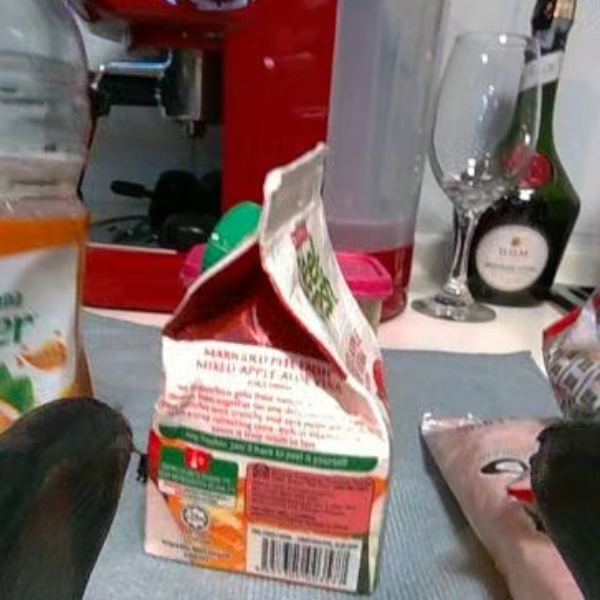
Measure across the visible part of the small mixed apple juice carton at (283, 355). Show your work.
Real size: about 11.6 cm
Edge pixels: (255, 575), (310, 152)
Size in the image = sqrt((310 - 255)^2 + (575 - 152)^2) = 427 px
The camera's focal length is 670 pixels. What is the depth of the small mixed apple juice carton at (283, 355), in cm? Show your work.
Depth = focal length * real size / size in the image = 670 * 11.6 / 427 = 18.2 cm
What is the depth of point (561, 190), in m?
0.524
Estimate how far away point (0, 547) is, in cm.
6.2
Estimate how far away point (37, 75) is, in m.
0.143
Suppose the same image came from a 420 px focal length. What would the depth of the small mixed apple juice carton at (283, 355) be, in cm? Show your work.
Depth = focal length * real size / size in the image = 420 * 11.6 / 427 = 11.4 cm
